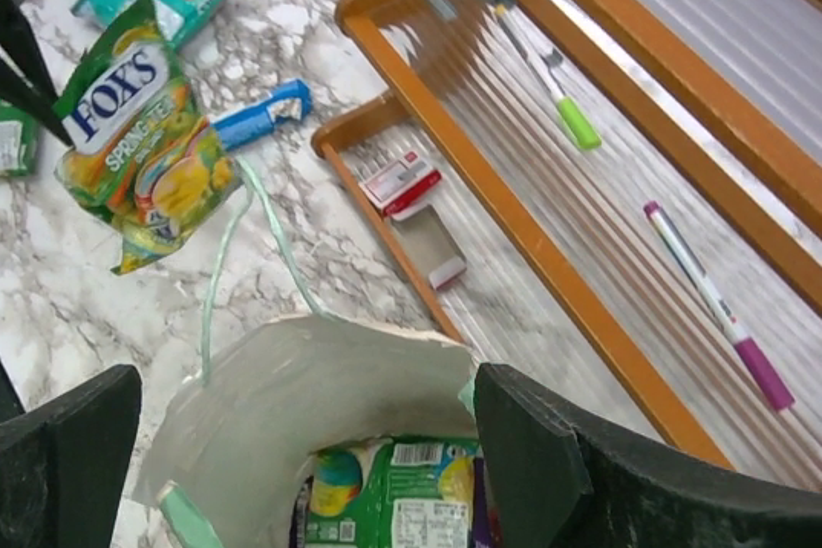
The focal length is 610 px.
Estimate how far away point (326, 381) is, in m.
0.333
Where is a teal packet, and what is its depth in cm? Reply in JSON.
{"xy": [187, 0], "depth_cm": 67.4}
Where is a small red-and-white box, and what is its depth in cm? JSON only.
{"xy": [395, 187], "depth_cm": 56.6}
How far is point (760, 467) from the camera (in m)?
0.331
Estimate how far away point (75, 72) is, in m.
0.346
